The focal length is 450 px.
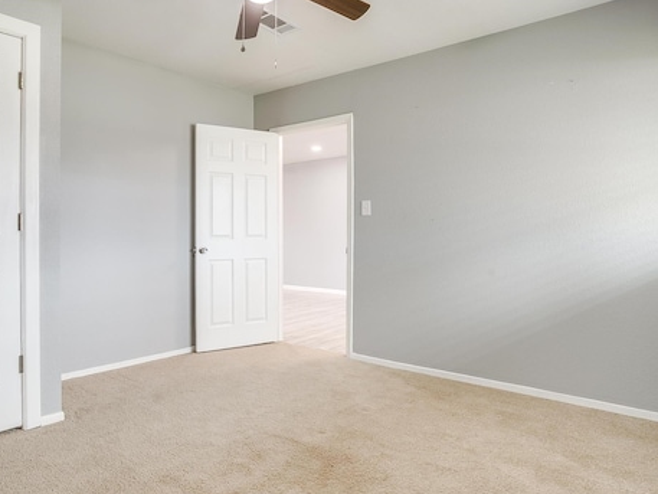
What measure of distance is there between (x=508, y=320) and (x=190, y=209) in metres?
2.71

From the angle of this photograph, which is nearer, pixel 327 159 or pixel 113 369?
pixel 113 369

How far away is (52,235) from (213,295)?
178cm

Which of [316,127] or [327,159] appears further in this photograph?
[327,159]

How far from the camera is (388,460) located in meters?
2.17

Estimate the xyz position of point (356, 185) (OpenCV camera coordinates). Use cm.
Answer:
(22, -54, 393)

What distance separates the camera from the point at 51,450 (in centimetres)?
208

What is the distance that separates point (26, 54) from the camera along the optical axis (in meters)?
2.21

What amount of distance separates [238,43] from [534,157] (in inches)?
87.4

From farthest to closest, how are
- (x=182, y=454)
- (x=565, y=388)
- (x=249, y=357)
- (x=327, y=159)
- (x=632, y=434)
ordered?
(x=327, y=159) → (x=249, y=357) → (x=565, y=388) → (x=632, y=434) → (x=182, y=454)

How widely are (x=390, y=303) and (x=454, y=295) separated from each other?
522 millimetres

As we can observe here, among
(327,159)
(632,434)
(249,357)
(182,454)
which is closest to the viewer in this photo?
(182,454)

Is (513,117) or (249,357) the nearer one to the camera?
(513,117)

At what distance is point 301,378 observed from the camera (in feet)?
11.0

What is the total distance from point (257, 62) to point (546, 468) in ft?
10.9

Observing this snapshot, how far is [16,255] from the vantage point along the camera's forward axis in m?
2.22

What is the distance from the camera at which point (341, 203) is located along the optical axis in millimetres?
7990

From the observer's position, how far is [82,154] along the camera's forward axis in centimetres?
319

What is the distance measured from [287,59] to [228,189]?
1.25m

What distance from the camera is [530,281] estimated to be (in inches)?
125

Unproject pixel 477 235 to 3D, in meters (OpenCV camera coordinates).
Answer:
(1.05, -0.09, 3.38)

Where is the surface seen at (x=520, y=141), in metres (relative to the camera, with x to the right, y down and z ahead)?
(1.28, -0.72, 3.21)

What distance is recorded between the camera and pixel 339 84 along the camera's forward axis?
4005mm
